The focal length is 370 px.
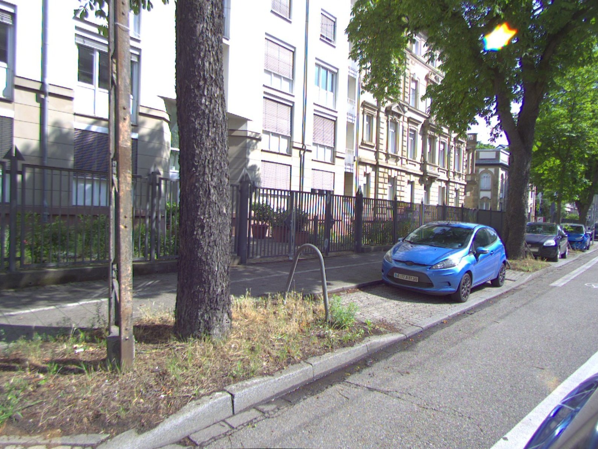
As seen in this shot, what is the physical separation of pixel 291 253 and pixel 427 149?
2331 cm

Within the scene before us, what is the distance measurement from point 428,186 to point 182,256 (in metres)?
31.1

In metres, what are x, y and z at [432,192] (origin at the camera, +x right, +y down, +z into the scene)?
(11.17, -2.59, 32.12)

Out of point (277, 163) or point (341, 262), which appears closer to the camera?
point (341, 262)

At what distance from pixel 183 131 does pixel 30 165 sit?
13.5 feet

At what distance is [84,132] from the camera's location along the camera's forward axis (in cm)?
1185

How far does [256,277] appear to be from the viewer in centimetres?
777

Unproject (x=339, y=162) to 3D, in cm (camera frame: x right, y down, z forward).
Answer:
(242, -355, 2233)

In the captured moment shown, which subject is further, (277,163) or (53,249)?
(277,163)

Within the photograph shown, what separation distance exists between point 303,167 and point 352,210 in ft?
23.6

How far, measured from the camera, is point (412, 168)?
28895mm

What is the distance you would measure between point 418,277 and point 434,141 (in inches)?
1078

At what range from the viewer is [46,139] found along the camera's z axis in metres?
10.9

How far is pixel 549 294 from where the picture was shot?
27.2 ft

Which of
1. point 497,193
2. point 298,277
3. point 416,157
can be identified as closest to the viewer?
point 298,277

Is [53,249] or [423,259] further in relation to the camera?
[53,249]

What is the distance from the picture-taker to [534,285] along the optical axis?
958 centimetres

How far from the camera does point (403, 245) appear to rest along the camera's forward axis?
8051 millimetres

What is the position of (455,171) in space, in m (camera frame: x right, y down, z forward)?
(14.36, -4.73, 35.36)

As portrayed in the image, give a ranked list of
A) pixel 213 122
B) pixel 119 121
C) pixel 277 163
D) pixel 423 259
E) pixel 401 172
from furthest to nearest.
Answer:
1. pixel 401 172
2. pixel 277 163
3. pixel 423 259
4. pixel 213 122
5. pixel 119 121

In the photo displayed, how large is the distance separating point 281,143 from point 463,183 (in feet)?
80.2

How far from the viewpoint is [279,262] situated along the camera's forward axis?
32.3ft

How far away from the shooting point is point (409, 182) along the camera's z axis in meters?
29.3
